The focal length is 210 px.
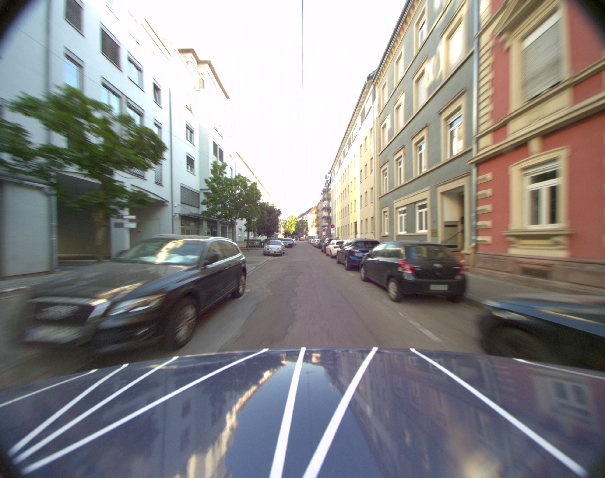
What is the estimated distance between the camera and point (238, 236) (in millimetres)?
33280

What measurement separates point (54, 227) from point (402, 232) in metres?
17.8

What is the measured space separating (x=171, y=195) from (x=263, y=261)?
9.04 metres

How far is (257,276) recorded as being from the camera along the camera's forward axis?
392 inches

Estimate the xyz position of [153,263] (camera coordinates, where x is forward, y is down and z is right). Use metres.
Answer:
(4.55, 0.47, -3.23)

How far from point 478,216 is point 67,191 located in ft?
67.4

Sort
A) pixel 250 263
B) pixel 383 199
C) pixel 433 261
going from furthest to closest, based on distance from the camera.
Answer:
pixel 383 199 → pixel 250 263 → pixel 433 261

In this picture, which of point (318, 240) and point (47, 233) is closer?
point (47, 233)

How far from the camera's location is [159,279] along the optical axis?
3.28 meters

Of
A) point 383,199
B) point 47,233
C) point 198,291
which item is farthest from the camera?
point 383,199

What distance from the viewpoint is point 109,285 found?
2934 mm

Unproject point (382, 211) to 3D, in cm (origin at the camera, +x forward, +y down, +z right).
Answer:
(1741, -248, 645)

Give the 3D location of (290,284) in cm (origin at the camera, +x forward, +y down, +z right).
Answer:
(782, 157, -47)

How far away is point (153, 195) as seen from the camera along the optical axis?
14.9 m

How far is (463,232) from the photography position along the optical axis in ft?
32.3

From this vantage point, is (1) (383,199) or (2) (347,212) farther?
(2) (347,212)

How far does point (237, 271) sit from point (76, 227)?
19.5m

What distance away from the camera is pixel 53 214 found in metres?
8.62

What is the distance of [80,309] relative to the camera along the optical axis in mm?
2399

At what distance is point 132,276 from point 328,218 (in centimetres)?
4751

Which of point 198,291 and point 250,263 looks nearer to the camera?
point 198,291

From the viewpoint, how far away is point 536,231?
19.5 ft

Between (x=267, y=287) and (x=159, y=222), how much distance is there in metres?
13.7
